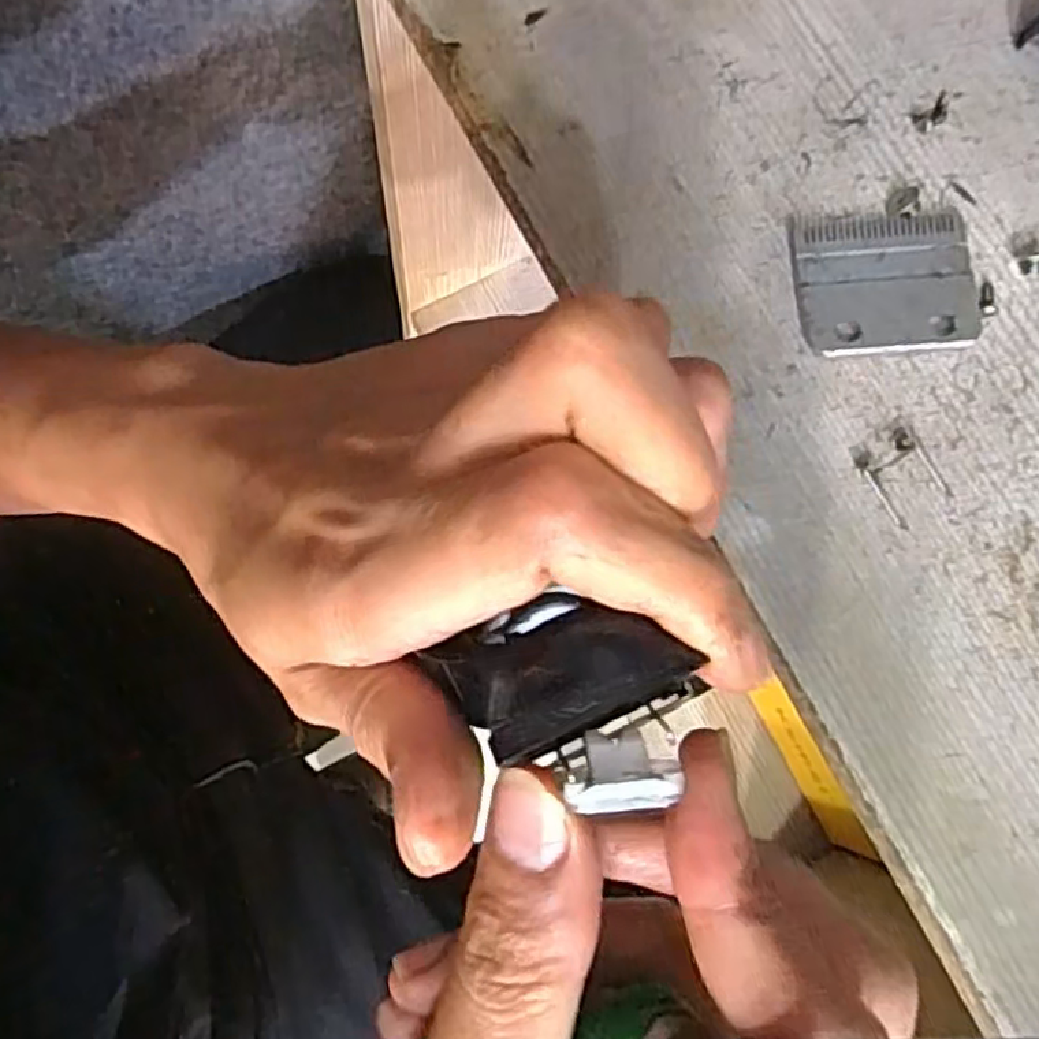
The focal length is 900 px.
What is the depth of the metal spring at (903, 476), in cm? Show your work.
Edges: (874, 431), (937, 525)
Actual size ≈ 2.9 cm
Apparent size = √((937 − 874)² + (525 − 431)²) = 113 px
Depth = focal length × actual size ÷ apparent size = 900 × 2.9 ÷ 113 = 23.1 cm
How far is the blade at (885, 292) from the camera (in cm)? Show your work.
Edges: (792, 285), (981, 285)
Actual size ≈ 5.1 cm
Apparent size = 981 − 792 = 189 px
Depth = focal length × actual size ÷ apparent size = 900 × 5.1 ÷ 189 = 24.3 cm
